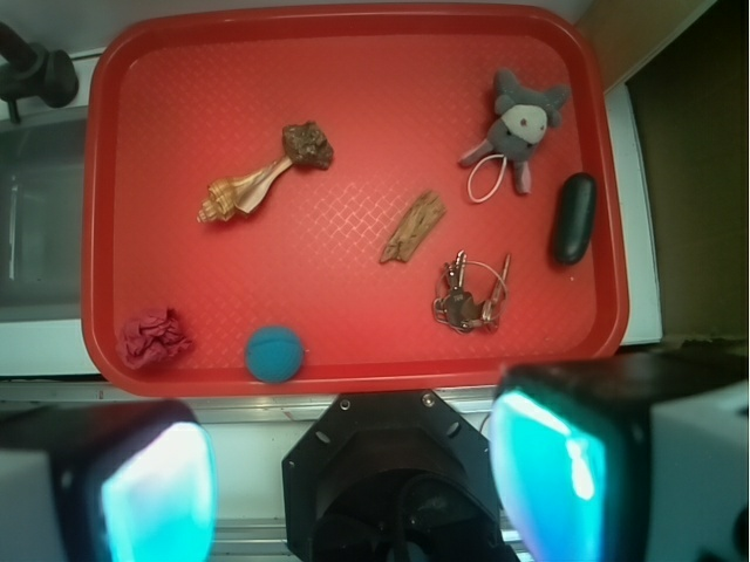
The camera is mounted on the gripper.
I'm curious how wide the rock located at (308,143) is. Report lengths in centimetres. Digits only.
3.5
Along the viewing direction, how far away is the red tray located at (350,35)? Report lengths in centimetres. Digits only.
30.4
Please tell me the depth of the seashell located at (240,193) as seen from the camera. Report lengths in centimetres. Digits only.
27.8
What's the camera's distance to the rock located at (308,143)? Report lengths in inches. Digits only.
10.9
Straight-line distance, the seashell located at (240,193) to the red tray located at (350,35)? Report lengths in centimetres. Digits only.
16.0
